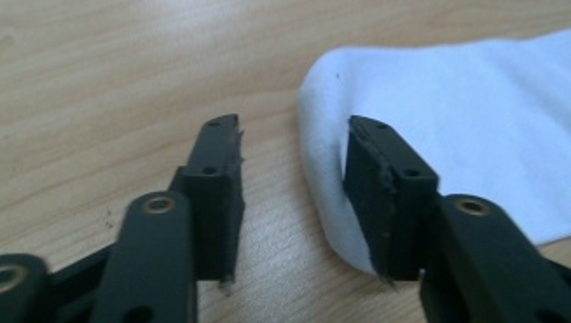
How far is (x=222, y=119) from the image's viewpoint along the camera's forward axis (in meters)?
0.105

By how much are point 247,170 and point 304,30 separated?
6.9 cm

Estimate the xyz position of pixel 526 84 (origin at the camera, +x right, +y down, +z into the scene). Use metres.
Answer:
(0.094, -0.030, 0.151)

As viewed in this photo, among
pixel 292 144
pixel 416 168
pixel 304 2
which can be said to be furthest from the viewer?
pixel 304 2

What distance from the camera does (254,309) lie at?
0.106 meters

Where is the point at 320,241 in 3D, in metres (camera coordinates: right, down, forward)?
(0.010, 0.024, 0.116)

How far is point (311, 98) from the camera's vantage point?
128mm

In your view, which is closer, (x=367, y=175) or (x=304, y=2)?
(x=367, y=175)

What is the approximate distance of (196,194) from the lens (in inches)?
3.08

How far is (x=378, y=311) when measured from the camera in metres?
0.109

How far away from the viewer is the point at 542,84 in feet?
0.493

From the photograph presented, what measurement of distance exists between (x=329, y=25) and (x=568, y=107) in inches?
3.80

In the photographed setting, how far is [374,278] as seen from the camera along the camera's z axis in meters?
0.112

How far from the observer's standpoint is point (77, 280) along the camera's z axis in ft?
0.215

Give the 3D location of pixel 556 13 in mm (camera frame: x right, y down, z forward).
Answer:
(122, -67, 175)

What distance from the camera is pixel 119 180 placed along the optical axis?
120mm

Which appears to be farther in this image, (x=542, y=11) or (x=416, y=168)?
(x=542, y=11)

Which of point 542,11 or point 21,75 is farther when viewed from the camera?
point 542,11

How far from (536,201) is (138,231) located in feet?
0.416

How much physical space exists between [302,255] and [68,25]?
0.129 m

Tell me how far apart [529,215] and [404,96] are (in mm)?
57

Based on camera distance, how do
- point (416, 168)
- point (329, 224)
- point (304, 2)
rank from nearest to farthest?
point (416, 168)
point (329, 224)
point (304, 2)

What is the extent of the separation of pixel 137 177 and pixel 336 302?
7.3 centimetres
